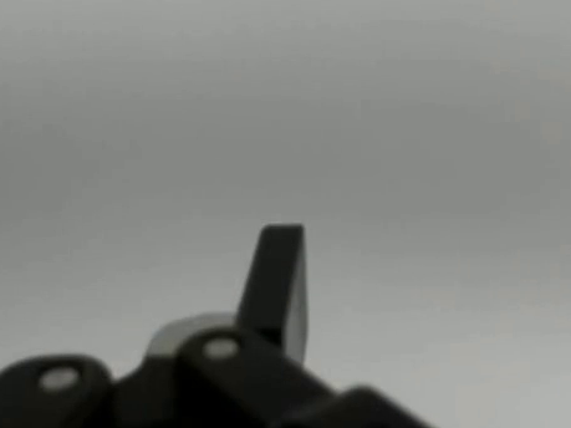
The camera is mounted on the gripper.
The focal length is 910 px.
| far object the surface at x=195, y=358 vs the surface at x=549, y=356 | surface at x=549, y=356 |
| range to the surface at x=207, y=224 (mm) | 478 |
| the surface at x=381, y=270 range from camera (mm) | 457 |
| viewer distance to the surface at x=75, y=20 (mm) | 441 |
